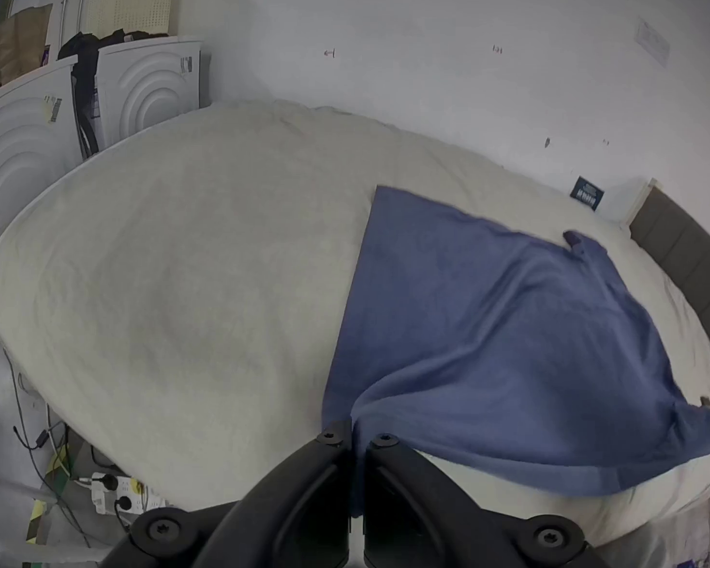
What is the depth value of point column 233, row 75?
Answer:
roughly 1000 mm
distance from point column 306, row 257 to point column 365, row 346?
Answer:
roughly 129 mm
How far away does point column 306, row 257 sit from the point where this was shot?
Answer:
roughly 316 mm
Find the distance between point column 205, row 270 and the camera.
Answer:
roughly 276 mm
Point column 233, row 75 is how far from point column 565, row 240?
Answer:
roughly 1488 mm
closer one? point column 483, row 188 / point column 565, row 240
Answer:
point column 565, row 240
In this photo, does point column 417, row 356 lie less than 340 mm from the point the shot was taken from? Yes or no?
Answer:
yes
